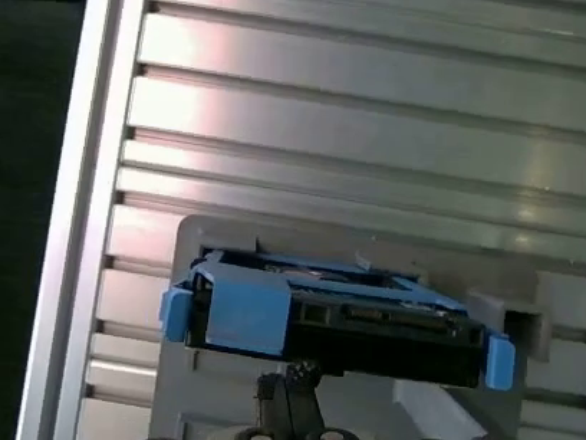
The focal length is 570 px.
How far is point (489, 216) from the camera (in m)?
0.34
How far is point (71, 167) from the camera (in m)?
0.35
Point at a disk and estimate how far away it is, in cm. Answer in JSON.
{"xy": [338, 314], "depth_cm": 19.2}
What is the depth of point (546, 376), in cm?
34.2
